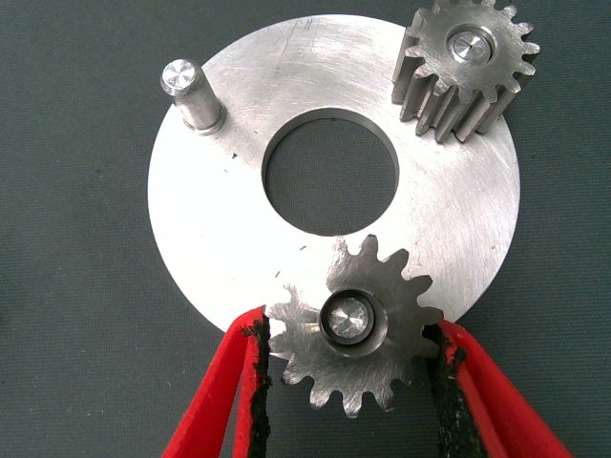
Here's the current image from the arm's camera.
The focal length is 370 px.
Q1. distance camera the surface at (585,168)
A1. I'd say 141 mm.

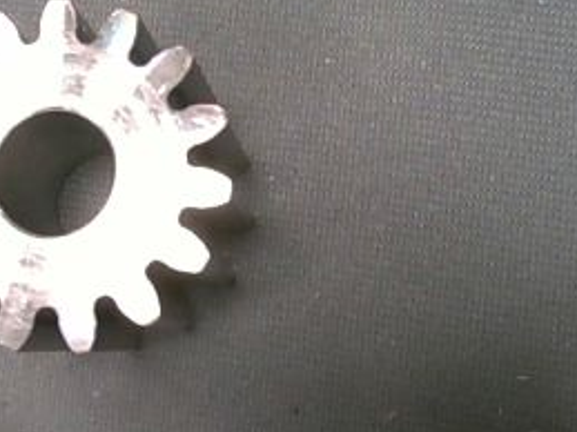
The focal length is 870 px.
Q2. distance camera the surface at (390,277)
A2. I'd say 116 mm.

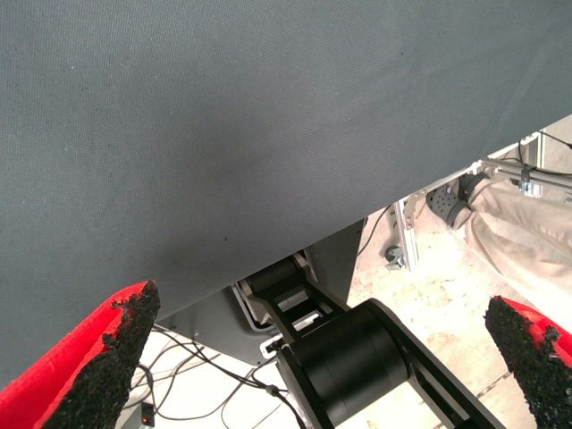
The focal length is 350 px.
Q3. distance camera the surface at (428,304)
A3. I'd say 1574 mm.

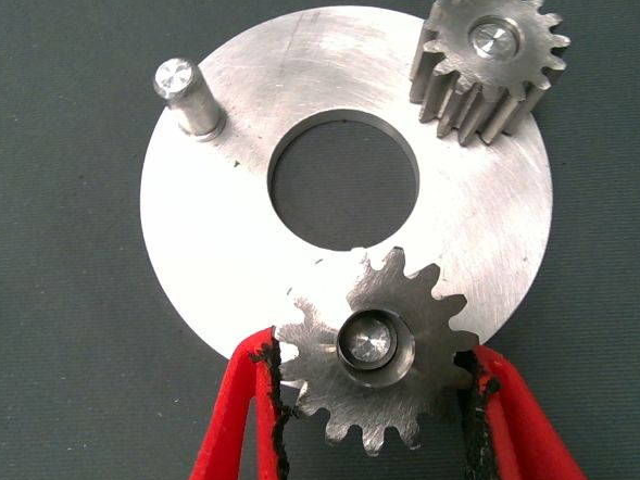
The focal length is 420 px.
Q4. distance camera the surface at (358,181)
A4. I'd say 144 mm.

